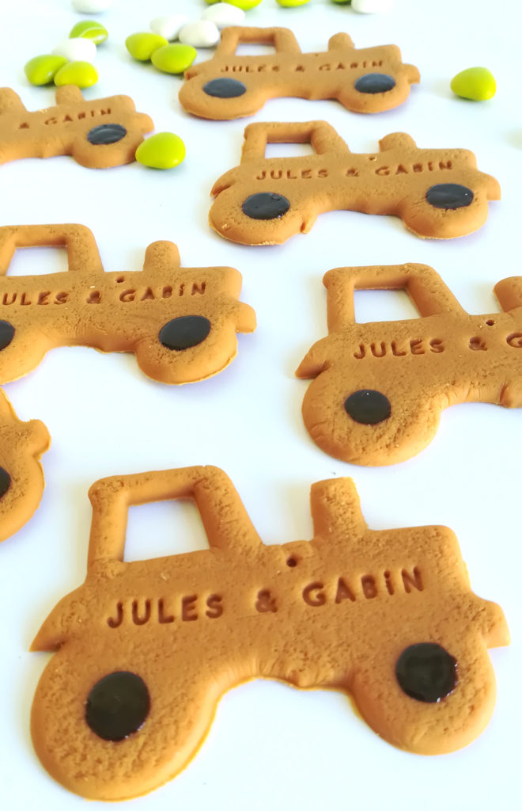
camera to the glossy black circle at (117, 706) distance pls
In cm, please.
Roughly 25 cm.

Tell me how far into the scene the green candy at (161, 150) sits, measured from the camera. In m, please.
Roughly 0.37 m.

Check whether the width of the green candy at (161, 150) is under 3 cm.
Yes.

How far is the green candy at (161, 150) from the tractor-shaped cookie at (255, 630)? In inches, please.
Roughly 6 in.

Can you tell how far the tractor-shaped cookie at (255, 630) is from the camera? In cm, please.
Roughly 26 cm.

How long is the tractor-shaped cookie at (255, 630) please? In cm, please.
Roughly 10 cm.

